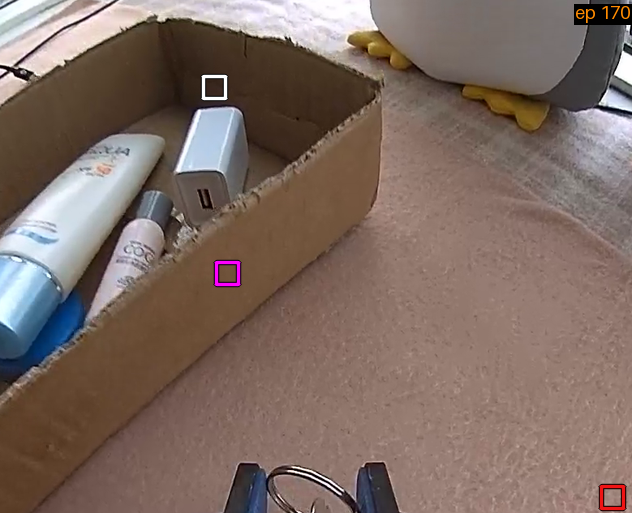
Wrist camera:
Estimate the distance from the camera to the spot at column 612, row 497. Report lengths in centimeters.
14.6 centimetres.
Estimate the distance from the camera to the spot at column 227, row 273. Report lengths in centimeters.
16.3 centimetres.
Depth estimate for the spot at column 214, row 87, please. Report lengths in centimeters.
26.8 centimetres.
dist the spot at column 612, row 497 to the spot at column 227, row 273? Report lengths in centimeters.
16.2 centimetres.
